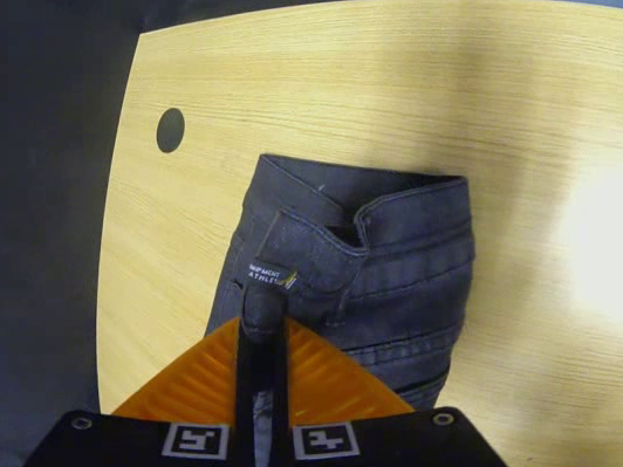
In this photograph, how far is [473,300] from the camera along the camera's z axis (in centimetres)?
22.6

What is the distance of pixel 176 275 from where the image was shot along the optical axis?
1.305 ft

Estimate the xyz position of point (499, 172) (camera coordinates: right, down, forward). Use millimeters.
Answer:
(120, -38, 212)

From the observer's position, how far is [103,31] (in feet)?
1.22

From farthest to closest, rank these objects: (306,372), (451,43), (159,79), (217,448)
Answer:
(159,79) > (451,43) > (306,372) > (217,448)

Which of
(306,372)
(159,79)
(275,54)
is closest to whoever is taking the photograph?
(306,372)

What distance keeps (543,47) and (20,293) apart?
64.9 cm

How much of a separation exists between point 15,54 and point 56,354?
0.53m

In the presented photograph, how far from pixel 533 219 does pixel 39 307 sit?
60.1cm

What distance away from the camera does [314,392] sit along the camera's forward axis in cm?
9.8

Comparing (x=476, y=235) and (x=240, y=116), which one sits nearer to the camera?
(x=476, y=235)

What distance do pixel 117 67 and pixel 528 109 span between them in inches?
19.70

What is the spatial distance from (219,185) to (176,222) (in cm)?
8.3

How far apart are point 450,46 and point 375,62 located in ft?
0.20

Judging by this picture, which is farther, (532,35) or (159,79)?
(159,79)

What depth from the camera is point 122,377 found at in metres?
0.52

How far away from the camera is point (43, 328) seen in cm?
46.1

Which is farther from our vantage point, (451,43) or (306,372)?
(451,43)

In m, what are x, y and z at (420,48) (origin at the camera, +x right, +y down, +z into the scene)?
(0.084, -0.145, 0.230)

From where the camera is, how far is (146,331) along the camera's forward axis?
0.45 meters

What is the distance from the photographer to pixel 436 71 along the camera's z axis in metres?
0.23

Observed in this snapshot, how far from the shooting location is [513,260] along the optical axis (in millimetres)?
211

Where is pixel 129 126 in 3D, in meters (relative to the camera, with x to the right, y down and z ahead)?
(-0.247, -0.159, 0.444)
